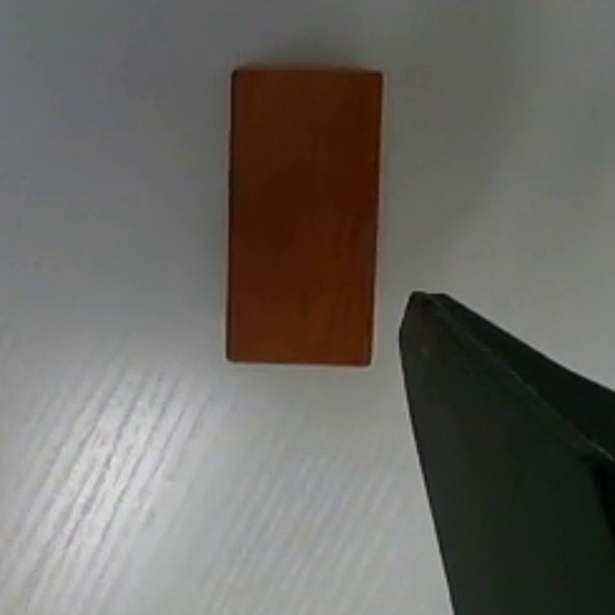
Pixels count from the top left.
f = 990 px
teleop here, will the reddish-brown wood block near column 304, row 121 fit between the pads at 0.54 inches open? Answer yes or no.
No

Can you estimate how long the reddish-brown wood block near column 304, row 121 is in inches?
~2.3 inches

